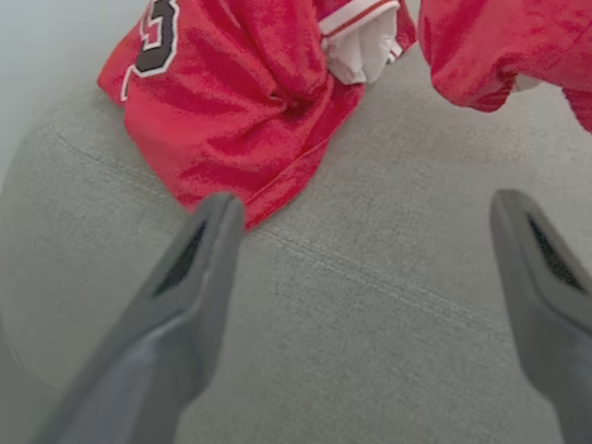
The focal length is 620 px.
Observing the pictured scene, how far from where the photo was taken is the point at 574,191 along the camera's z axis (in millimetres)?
388

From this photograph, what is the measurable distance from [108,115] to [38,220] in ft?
0.272

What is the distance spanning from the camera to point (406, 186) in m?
0.382

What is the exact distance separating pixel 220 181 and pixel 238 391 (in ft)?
0.436

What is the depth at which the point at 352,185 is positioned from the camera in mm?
381

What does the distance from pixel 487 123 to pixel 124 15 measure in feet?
1.770

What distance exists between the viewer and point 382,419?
14.14 inches

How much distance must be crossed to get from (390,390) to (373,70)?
0.219 m

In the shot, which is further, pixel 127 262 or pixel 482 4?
pixel 127 262

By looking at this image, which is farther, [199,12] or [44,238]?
[44,238]

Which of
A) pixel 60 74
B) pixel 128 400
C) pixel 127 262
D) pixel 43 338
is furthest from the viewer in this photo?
pixel 60 74

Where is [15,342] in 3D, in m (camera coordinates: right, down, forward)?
(-0.213, 0.091, 0.500)

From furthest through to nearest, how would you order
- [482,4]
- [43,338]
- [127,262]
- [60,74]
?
[60,74] → [43,338] → [127,262] → [482,4]

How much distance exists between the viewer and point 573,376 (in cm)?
7.3

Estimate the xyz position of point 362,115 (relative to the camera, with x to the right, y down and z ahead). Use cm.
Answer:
(4.7, -7.4, 42.2)

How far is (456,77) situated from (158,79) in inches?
7.44

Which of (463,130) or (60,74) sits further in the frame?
(60,74)

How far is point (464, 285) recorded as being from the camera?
1.134ft

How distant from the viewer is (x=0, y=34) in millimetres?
633

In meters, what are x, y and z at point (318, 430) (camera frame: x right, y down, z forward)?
(0.015, 0.125, 0.383)

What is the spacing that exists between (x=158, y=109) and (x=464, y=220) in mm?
197

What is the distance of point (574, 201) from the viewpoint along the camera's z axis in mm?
381

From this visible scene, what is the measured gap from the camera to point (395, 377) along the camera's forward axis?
0.349 m
